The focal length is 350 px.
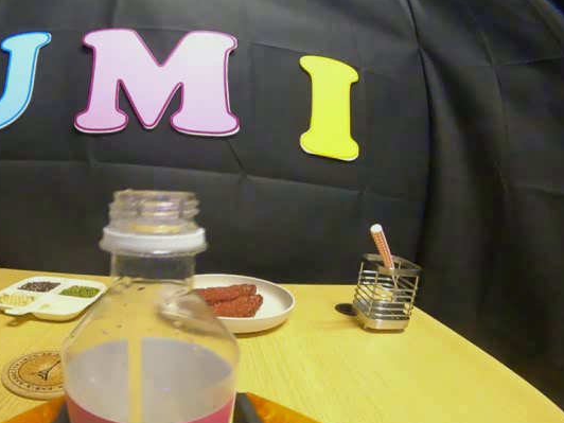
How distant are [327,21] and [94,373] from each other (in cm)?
95.8

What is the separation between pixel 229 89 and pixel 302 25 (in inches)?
11.96

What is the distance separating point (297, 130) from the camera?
73.8 centimetres

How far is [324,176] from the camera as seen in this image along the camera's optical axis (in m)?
0.757

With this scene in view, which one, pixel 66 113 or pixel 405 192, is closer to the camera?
pixel 66 113

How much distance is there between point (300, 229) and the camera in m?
0.740

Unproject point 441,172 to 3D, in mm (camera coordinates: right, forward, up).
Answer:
(422, 830, 125)

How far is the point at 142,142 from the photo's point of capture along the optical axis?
63.5 centimetres

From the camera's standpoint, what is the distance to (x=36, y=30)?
56.1 cm

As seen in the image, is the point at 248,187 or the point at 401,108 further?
the point at 401,108

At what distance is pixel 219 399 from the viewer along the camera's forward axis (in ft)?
0.313

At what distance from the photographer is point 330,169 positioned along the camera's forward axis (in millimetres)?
761

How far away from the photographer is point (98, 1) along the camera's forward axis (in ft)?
1.991

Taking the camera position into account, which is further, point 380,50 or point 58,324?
point 380,50

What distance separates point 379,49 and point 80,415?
3.297 feet

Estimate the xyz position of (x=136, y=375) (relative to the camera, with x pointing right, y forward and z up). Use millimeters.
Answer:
(-39, 82, -54)

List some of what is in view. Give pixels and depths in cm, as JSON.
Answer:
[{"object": "bottle", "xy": [150, 413], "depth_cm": 8.0}]

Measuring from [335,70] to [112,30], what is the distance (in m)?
0.512
